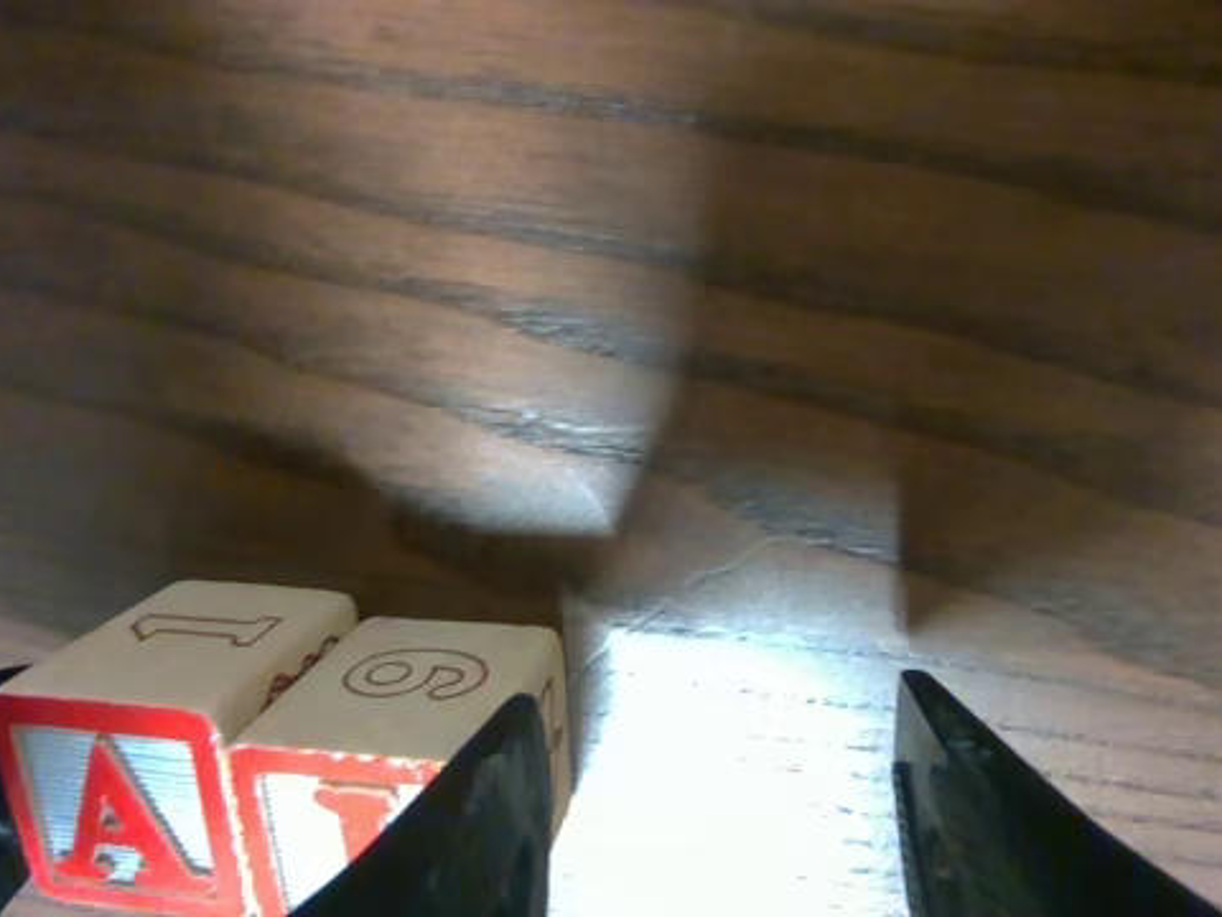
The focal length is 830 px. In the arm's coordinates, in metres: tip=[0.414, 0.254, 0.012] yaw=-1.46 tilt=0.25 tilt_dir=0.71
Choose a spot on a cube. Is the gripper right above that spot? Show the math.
Cube: at (113, 722)
Where the gripper would land: (716, 680)
Offset right in the picture ≈ -0.064 m
Offset up in the picture ≈ 0.005 m (measured in the arm's xy plane; from this camera angle, the point appears below the landing spot)
Picture right, in the arm's axes = (cos(yaw), sin(yaw)) = (cos(-1.46), sin(-1.46)) = (0.111, -0.994)
Picture up, in the arm's axes = (-sin(yaw), cos(yaw)) = (0.994, 0.111)
Move = offset right × picture right + offset up × picture up = -0.064 × (0.111, -0.994) + 0.005 × (0.994, 0.111) = (-0.002, 0.064) m
New position = tip + move = (0.414, 0.254) + (-0.002, 0.064) = (0.412, 0.318) m
Length of the move = √((-0.002)² + 0.064²) = 0.064 m
Lined up (within 0.02 m)? 0.064 ≥ 0.02, so no
